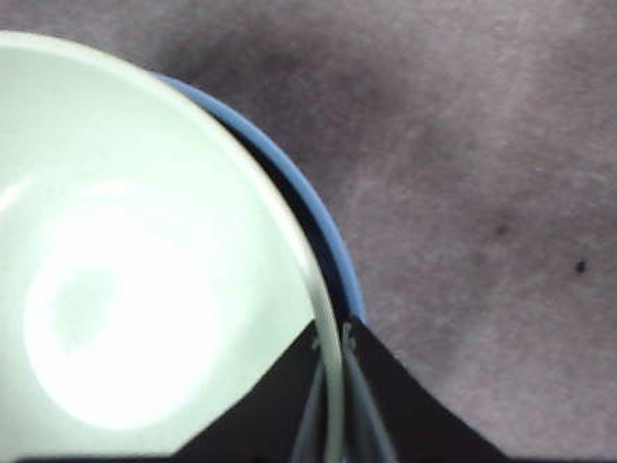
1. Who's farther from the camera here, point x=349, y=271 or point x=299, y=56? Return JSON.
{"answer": "point x=299, y=56"}
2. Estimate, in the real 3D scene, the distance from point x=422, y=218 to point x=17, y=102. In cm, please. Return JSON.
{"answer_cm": 11.1}
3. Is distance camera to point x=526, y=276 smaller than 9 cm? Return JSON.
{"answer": false}
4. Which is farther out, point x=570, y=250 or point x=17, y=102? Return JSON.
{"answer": "point x=570, y=250"}
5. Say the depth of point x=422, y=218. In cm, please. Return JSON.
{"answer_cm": 18.8}
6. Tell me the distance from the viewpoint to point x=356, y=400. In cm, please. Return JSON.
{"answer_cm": 10.2}
